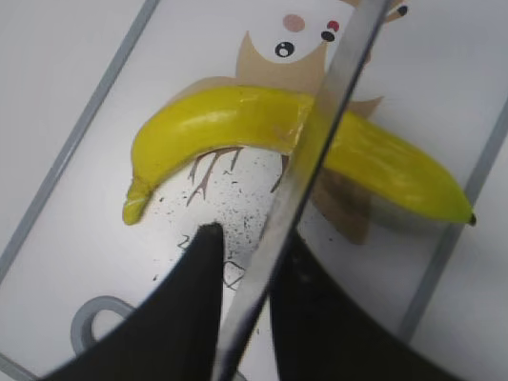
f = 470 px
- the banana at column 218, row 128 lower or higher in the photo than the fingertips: higher
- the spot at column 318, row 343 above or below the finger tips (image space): below
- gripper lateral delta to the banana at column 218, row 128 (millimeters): left: 14
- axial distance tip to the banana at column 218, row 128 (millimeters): 131
